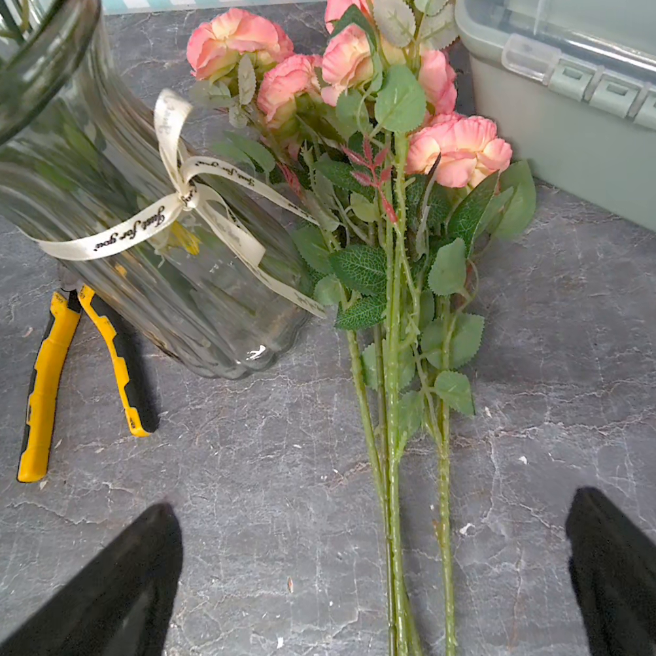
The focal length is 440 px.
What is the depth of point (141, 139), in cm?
16.3
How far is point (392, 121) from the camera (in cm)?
23.3
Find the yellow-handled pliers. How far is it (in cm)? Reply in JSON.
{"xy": [37, 442], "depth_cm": 29.2}
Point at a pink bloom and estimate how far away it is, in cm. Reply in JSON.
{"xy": [460, 140], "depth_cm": 25.6}
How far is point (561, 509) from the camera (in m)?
0.235
